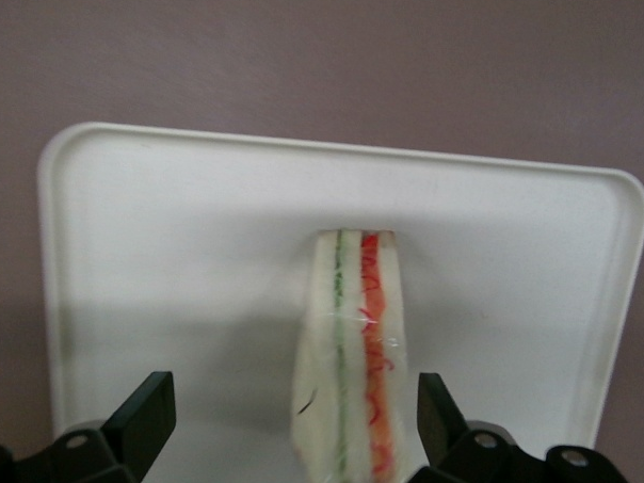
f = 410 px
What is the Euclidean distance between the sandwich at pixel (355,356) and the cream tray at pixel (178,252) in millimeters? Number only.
128
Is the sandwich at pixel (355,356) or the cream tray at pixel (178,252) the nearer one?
sandwich
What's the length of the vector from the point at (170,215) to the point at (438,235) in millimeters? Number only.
172
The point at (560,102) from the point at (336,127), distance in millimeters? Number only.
146
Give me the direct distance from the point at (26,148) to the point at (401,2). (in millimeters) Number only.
236
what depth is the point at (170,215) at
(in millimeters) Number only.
256
